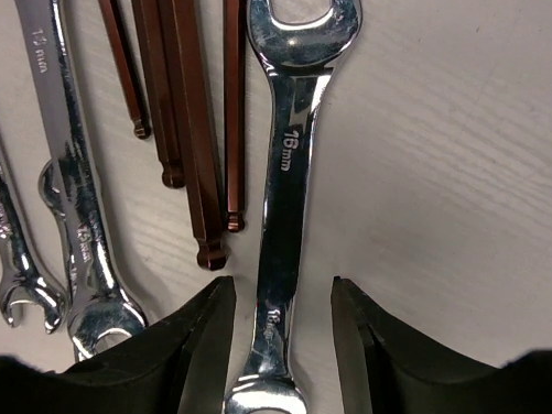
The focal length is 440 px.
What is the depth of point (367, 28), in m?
0.124
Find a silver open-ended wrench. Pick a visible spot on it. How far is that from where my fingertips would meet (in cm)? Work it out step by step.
Where the fingertips would meet: at (281, 287), depth ≈ 14.9 cm
Silver open-ended wrench: at (285, 184), depth ≈ 13.7 cm
Ahead = object depth − fingertip depth = 13.7 − 14.9 = -1.2 cm
Right of the fingertips ≈ 0.1 cm
Down from the fingertips ≈ -3.4 cm
Total distance = √(ahead² + right² + down²) = √((-1.2)² + 0.1² + (-3.4)²) = 3.6 cm
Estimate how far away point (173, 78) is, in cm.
12.7
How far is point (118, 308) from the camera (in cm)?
15.3
